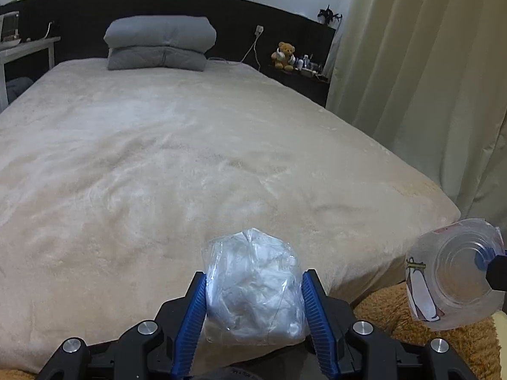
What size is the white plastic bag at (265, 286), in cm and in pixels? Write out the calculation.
Real size ≈ 4.0 cm
Endpoints: (206, 288), (301, 286)
Apparent size = √((301 − 206)² + (288 − 286)²) = 95 px
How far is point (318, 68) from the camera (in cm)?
216.0
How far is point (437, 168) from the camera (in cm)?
111.5
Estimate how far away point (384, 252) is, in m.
0.472
